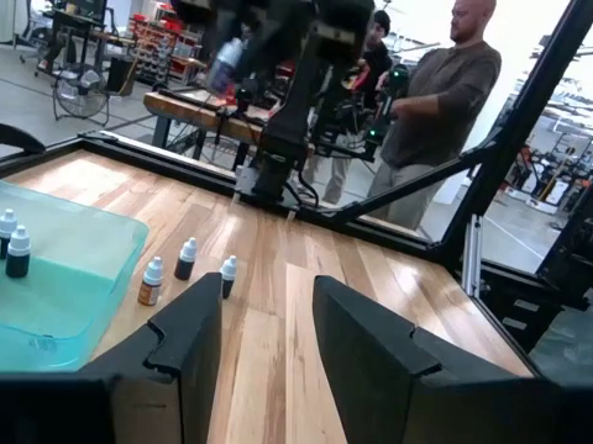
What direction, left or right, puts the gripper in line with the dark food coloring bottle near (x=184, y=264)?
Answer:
Left, I think.
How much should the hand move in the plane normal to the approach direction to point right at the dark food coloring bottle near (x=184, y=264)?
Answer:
The gripper should go 7.0 centimetres to the left and 13.2 centimetres down.
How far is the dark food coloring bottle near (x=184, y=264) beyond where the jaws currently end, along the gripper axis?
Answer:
About 29.7 centimetres, forward only.
